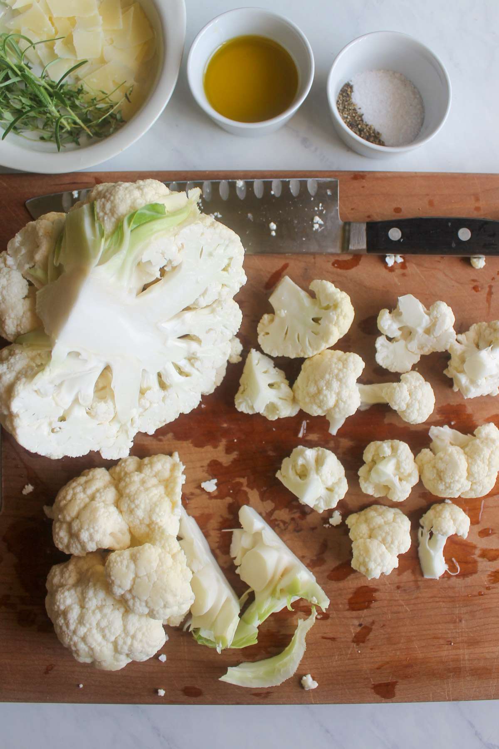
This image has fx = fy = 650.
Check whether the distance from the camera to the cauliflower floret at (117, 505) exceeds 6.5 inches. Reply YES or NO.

YES

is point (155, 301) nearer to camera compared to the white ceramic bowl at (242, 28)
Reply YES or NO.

YES

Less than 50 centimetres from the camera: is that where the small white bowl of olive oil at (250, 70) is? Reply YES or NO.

YES

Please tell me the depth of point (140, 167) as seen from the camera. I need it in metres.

about 0.385 metres

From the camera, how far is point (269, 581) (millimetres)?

about 362 millimetres

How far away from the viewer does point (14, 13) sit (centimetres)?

about 33.9 centimetres

